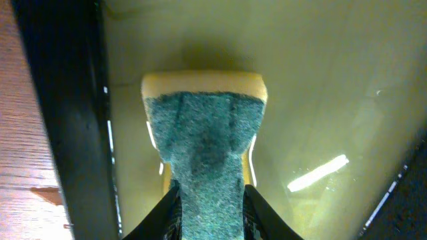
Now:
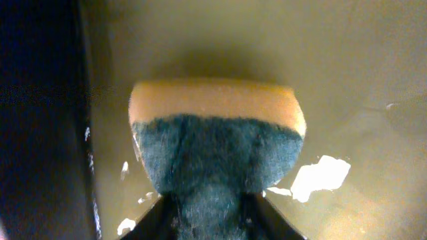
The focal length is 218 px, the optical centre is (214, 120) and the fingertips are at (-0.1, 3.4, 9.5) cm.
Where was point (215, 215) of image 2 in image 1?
[207, 169]
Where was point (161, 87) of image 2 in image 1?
[165, 76]
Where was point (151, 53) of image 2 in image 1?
[156, 48]
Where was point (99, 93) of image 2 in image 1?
[117, 86]
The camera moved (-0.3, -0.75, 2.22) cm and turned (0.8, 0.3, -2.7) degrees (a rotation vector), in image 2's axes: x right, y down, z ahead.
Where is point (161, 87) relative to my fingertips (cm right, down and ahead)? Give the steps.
Same point in image 1: (165, 76)
Lens distortion: small
Corrected for the turn = (165, 76) rotated by (-0.8, -0.3, 2.7) degrees = (166, 77)
Parallax in y = 77 - 87 = -10 px
Pixels from centre = 77 - 120 = -43 px
Depth = (focal length * move down - pixels from centre * move ahead) / parallax = (218 * (-0.75) - (-43) * 2.22) / (-10) = (-163.5 - (-95.46)) / (-10) = -68.04 / (-10) = 6.8 cm
Right of the camera = (x - centre x) * depth / focal length = (161 - 214) * 6.8 / 218 = -1.7 cm
Down from the camera = (y - centre y) * depth / focal length = (87 - 120) * 6.8 / 218 = -1.0 cm
From the fingertips = (right, down, depth) - fingertips = (-1.7, -1.0, 6.8) - (-0.1, 3.4, 9.5) = (-1.6, -4.4, -2.7) cm
Would the fingertips close on that exact spot? no
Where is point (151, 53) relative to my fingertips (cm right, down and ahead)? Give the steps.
Same point in image 1: (156, 48)
Lens distortion: small
Corrected for the turn = (156, 48) rotated by (-0.8, -0.3, 2.7) degrees = (158, 49)
Parallax in x = 158 - 151 = 7 px, too small to triangulate
Depth: about 7.5 cm
Right of the camera = (x - centre x) * depth / focal length = (151 - 214) * 7.5 / 218 = -2.2 cm
Down from the camera = (y - centre y) * depth / focal length = (53 - 120) * 7.5 / 218 = -2.3 cm
From the fingertips = (right, down, depth) - fingertips = (-2.2, -2.3, 7.5) - (-0.1, 3.4, 9.5) = (-2.1, -5.7, -2.0) cm
Would the fingertips close on that exact spot? no
